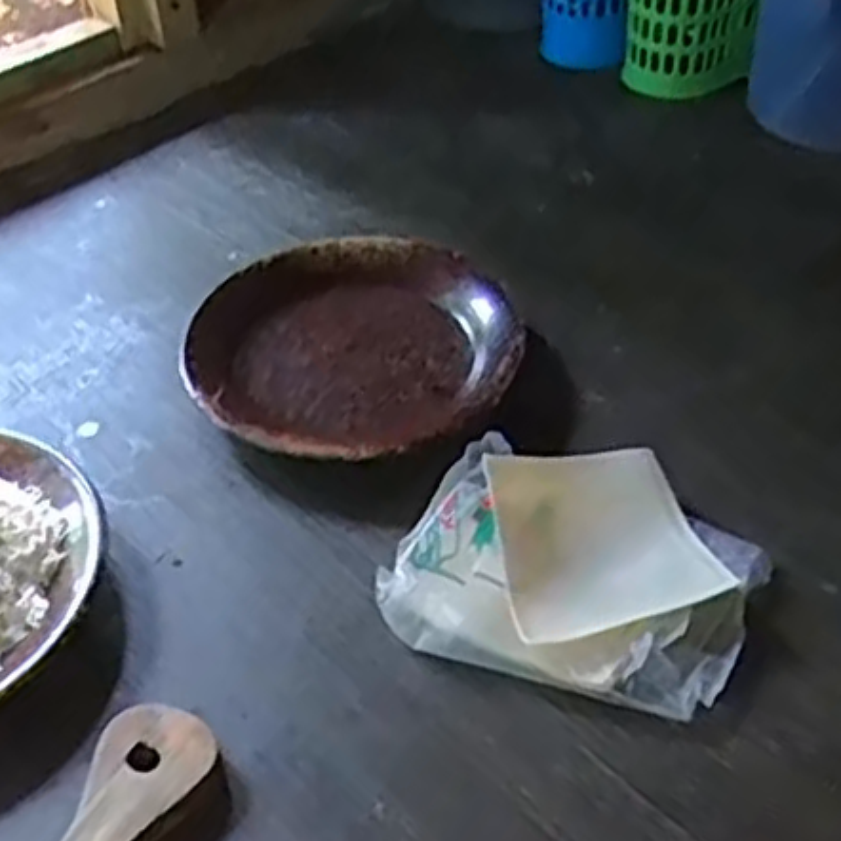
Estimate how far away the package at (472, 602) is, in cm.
52.8
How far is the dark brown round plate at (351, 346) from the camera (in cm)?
64.2
